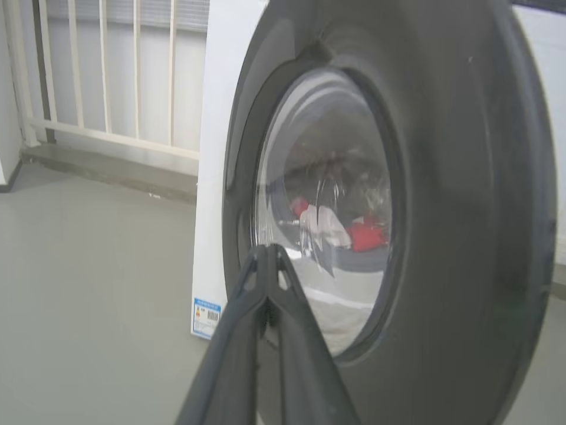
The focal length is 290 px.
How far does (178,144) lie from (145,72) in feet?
1.134

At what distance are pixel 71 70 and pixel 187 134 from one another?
65.8cm

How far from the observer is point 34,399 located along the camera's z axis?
0.501 metres

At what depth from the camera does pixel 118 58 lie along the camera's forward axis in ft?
4.275

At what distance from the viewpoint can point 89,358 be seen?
0.607 metres

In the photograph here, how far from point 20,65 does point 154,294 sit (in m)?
1.426

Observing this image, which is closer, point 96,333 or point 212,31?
point 212,31

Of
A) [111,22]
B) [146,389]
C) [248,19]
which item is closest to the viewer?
[248,19]

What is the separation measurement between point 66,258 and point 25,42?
1.195m

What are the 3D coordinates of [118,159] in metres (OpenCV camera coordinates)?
(-0.918, -0.294, 1.562)

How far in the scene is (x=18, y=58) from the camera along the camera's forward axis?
4.325ft

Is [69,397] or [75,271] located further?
[75,271]

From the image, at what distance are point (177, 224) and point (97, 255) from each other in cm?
37.0

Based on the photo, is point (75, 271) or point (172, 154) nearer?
point (75, 271)

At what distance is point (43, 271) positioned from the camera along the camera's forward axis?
2.740ft

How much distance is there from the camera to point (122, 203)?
1367 millimetres

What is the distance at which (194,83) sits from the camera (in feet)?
4.229

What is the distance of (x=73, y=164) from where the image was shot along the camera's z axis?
1457 millimetres

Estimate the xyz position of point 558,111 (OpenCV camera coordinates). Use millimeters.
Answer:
(384, -141, 410)

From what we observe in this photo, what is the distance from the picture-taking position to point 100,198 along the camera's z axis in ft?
4.570

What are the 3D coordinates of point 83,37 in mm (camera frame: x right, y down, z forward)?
(-926, -816, 1285)

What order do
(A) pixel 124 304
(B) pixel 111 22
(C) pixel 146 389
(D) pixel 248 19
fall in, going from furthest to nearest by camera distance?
(B) pixel 111 22
(A) pixel 124 304
(C) pixel 146 389
(D) pixel 248 19

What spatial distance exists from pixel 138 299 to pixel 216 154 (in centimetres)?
54.9
